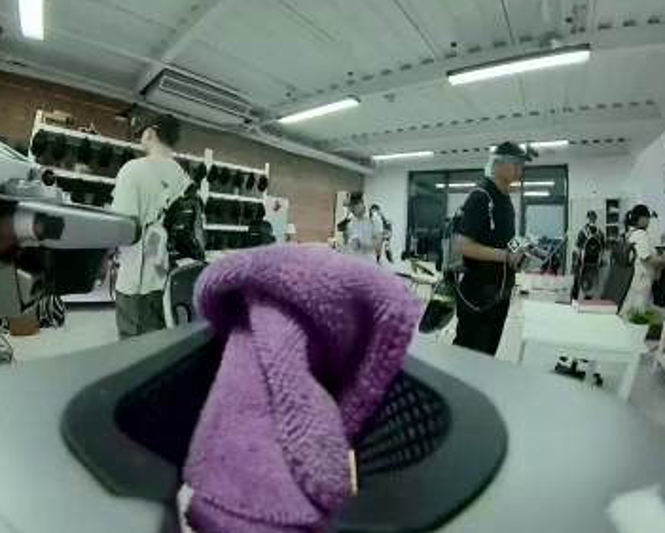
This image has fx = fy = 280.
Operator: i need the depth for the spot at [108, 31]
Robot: around 1.6 metres
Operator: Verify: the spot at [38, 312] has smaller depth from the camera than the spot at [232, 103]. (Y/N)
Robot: Y
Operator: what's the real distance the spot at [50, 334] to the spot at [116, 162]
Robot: around 1.9 metres
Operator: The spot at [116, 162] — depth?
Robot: around 2.4 metres
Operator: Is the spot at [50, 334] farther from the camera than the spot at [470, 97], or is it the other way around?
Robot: the spot at [470, 97]
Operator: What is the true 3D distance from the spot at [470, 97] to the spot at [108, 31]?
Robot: around 4.4 metres
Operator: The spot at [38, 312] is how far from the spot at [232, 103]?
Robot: around 3.2 metres
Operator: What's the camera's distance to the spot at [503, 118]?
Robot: around 3.9 metres
